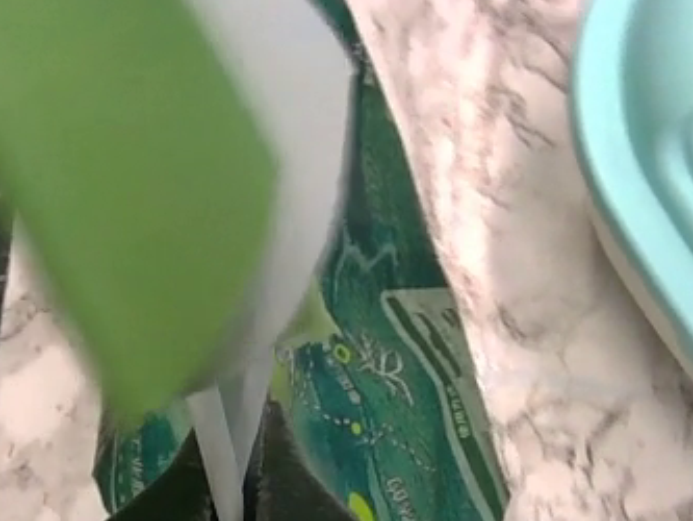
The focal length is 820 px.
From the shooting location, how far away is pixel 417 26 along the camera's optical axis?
35.1 cm

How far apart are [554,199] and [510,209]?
1.8 cm

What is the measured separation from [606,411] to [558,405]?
18 millimetres

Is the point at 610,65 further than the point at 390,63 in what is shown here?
No

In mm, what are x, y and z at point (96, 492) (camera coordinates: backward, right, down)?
(-305, -97, 90)

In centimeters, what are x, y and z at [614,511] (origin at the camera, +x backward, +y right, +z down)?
(-30.3, 9.8, 9.3)

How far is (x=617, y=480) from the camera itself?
305 mm

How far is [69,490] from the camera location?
12.03 inches

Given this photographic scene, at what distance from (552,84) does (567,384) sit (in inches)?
4.80

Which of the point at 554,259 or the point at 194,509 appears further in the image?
the point at 554,259

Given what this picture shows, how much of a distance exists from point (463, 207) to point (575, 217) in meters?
0.044

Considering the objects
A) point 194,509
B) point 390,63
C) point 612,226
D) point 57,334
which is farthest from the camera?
point 390,63

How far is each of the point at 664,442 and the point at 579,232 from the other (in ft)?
0.281

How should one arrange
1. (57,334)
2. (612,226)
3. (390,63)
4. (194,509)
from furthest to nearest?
1. (390,63)
2. (57,334)
3. (612,226)
4. (194,509)

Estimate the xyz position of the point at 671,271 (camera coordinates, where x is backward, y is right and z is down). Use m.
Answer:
(-0.230, 0.088, 0.004)

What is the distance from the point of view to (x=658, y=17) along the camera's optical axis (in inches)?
9.27

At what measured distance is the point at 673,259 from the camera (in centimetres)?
23.1

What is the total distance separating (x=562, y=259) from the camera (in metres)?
0.326

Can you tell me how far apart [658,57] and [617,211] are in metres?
0.042

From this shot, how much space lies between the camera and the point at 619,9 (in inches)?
9.77

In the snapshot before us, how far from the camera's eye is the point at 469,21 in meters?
0.351

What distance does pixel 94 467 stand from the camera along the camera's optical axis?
309 millimetres
